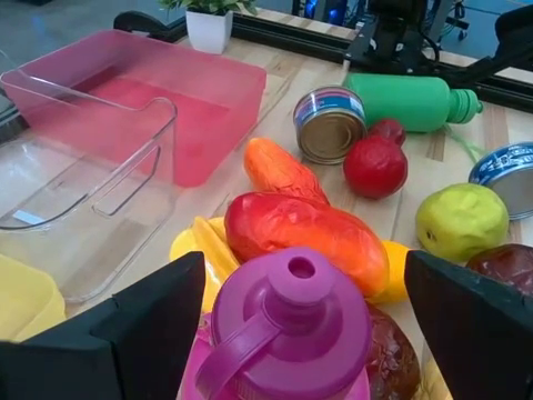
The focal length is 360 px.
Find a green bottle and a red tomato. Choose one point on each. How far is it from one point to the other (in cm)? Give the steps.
Green bottle: at (416, 100), depth ≈ 45.9 cm
Red tomato: at (375, 161), depth ≈ 36.7 cm
Gap across the image ≈ 11.9 cm
Depth gap = 45.9 − 36.7 = 9.2 cm
Distance = √(gap across the image² + depth gap²) = √(11.9² + 9.2²) = 15.0 cm
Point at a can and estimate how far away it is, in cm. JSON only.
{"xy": [521, 170], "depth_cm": 34.4}
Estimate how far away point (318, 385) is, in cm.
8.9
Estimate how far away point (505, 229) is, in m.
0.313
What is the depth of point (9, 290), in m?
0.269
